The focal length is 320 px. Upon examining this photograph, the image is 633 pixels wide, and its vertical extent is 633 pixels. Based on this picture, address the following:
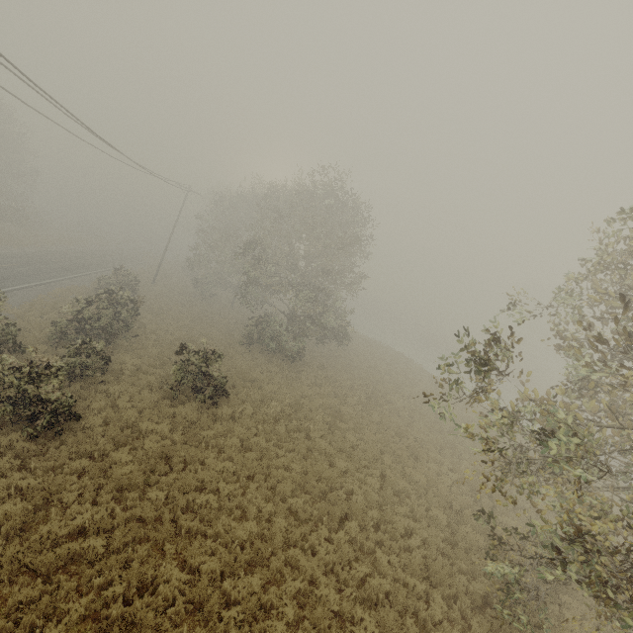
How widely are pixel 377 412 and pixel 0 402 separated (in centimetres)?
1774

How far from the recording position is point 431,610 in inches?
346

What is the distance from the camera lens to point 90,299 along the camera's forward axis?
17531mm

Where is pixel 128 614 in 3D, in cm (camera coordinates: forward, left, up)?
(638, 380, -601)

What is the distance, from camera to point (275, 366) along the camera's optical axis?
22781mm

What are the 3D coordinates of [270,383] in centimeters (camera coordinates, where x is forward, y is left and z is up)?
(2002, 291, -422)

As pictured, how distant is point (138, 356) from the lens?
1827 centimetres

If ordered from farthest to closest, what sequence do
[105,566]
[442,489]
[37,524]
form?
[442,489] > [37,524] > [105,566]

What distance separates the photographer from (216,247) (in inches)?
1230

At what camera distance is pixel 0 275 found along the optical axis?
930 inches

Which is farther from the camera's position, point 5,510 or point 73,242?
point 73,242

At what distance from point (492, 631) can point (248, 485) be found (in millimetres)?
8211

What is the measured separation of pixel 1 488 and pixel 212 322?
21.0 m

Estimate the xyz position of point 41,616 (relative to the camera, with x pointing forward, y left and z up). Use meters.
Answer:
(6.06, 5.28, -5.75)

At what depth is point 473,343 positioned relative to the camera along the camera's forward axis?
6578 millimetres

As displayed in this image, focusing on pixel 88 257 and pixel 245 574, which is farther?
pixel 88 257

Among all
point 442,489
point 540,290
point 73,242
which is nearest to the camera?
point 442,489
